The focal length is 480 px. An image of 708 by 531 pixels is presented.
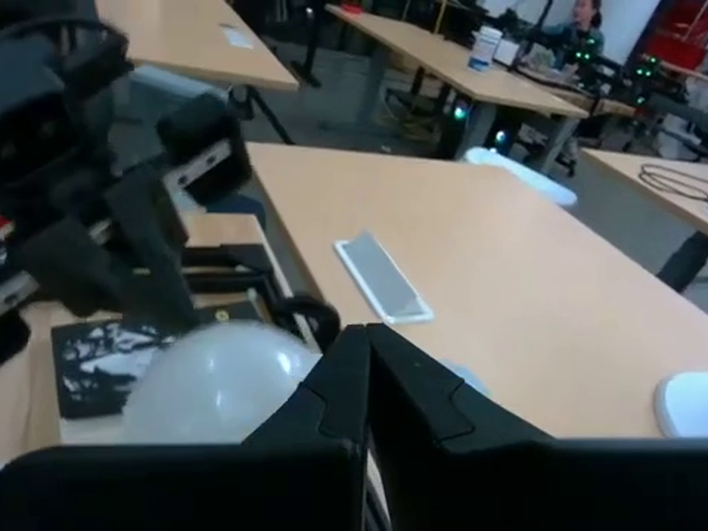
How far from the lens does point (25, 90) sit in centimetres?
19.1

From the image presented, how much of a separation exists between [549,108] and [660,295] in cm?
175.9

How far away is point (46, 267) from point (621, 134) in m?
4.490

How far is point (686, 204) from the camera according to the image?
132.1 cm

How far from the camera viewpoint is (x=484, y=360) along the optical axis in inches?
24.17

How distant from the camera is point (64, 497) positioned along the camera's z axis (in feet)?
0.108

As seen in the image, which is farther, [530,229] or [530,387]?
[530,229]

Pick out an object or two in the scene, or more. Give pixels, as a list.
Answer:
- bulb [217, 379]

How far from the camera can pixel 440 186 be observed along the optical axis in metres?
1.073

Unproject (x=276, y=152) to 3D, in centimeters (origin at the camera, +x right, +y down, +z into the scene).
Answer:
(-16.1, -23.3, 98.6)

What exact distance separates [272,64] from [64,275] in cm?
194.3

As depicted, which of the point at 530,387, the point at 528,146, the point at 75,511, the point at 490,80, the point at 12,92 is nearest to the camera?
the point at 75,511

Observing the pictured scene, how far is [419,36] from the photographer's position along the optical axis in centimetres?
315.4

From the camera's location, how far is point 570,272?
894 mm

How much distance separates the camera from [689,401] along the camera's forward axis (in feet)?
2.096

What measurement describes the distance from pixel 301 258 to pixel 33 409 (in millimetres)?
381

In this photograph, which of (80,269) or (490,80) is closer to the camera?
(80,269)

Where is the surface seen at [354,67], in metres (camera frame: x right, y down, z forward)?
(0.002, -1.692, 4.080)
